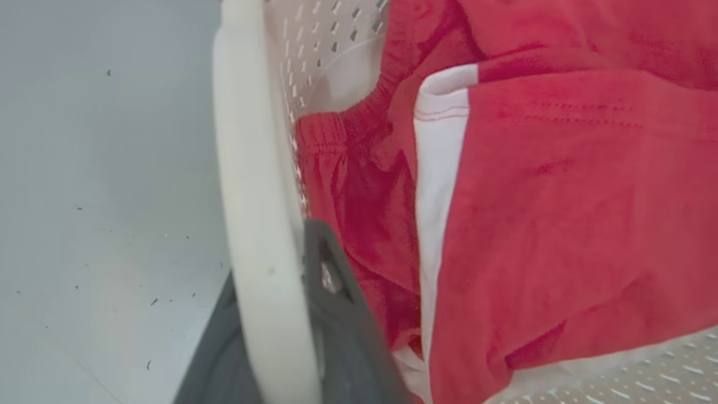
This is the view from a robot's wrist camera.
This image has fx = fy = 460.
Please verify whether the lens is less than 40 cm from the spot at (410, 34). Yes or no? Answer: yes
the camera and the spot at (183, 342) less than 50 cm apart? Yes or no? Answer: yes
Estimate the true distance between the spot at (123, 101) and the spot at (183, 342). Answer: around 13.0 cm
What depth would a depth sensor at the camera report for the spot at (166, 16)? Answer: around 22.2 cm
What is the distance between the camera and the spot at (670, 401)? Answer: around 20.6 cm
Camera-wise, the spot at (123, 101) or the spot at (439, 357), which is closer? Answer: the spot at (439, 357)
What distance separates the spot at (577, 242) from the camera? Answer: around 16.5 cm
